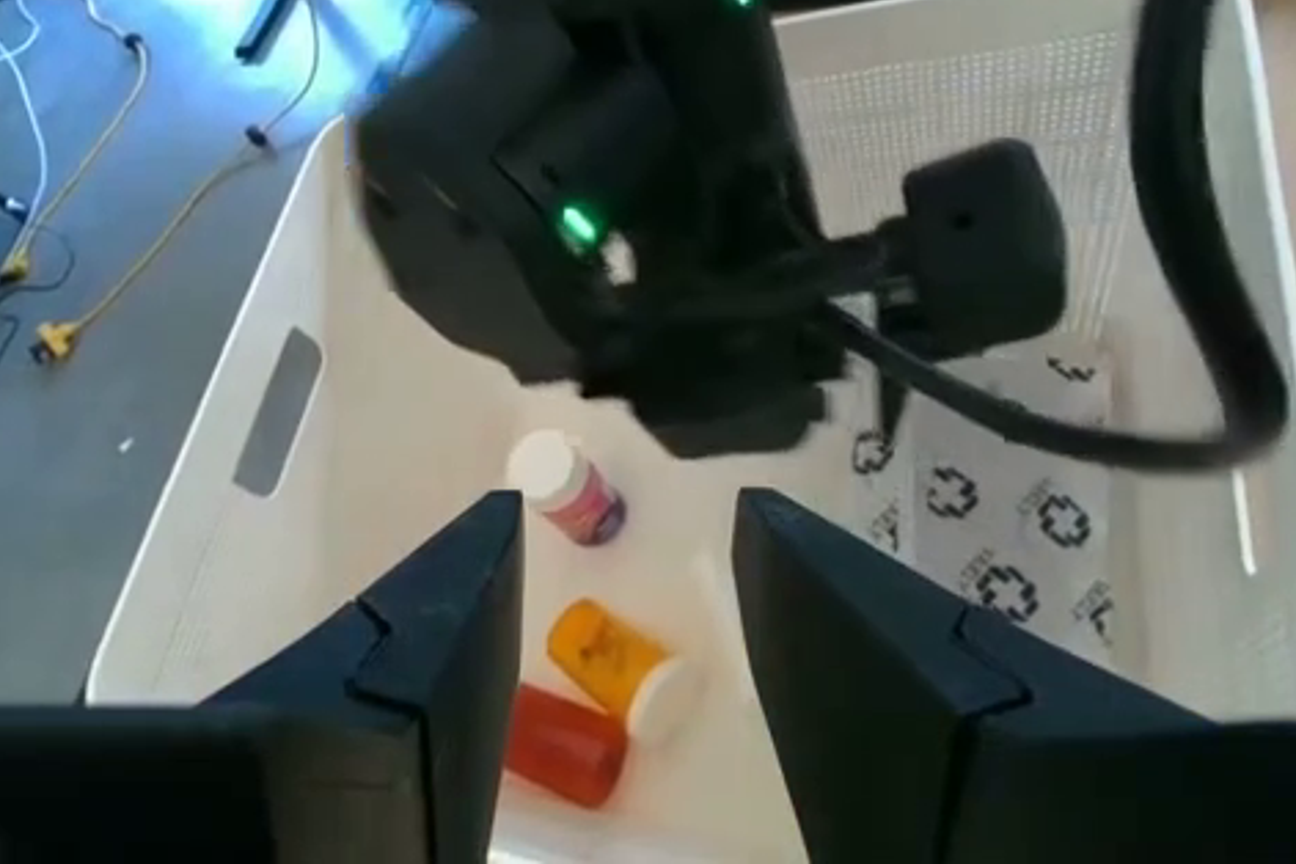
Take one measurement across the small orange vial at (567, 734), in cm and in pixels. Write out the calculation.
Actual size ~ 4.2 cm
Edges: (542, 786), (582, 705)
Size in pixels = sqrt((582 - 542)**2 + (786 - 705)**2) = 90 px
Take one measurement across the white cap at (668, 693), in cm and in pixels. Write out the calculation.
Actual size ~ 4.4 cm
Edges: (633, 735), (692, 666)
Size in pixels = sqrt((692 - 633)**2 + (735 - 666)**2) = 91 px
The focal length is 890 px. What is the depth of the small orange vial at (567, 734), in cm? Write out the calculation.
Distance = focal length * actual size / size in pixels = 890 * 4.2 / 90 = 41.5 cm
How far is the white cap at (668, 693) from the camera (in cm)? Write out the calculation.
Distance = focal length * actual size / size in pixels = 890 * 4.4 / 91 = 43.0 cm
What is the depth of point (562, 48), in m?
0.207
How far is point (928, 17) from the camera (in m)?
0.316
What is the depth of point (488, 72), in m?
0.200
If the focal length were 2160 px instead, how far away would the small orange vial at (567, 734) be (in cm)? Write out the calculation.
Distance = focal length * actual size / size in pixels = 2160 * 4.2 / 90 = 100.8 cm
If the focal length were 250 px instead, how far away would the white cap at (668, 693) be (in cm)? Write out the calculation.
Distance = focal length * actual size / size in pixels = 250 * 4.4 / 91 = 12.1 cm
